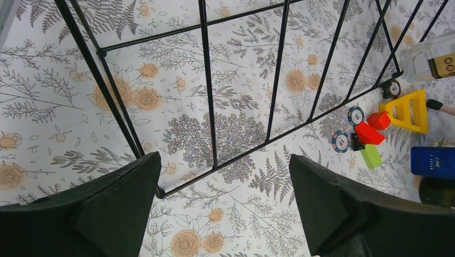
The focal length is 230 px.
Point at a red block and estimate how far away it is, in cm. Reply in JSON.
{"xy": [370, 136], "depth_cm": 41.3}
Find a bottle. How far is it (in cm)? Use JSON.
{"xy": [427, 58], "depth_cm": 37.0}
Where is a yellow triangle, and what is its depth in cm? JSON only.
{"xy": [400, 120], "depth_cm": 45.8}
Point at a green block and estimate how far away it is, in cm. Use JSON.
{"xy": [370, 153], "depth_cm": 42.6}
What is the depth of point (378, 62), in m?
0.46
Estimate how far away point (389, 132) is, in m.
0.47
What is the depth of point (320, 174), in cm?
10.5
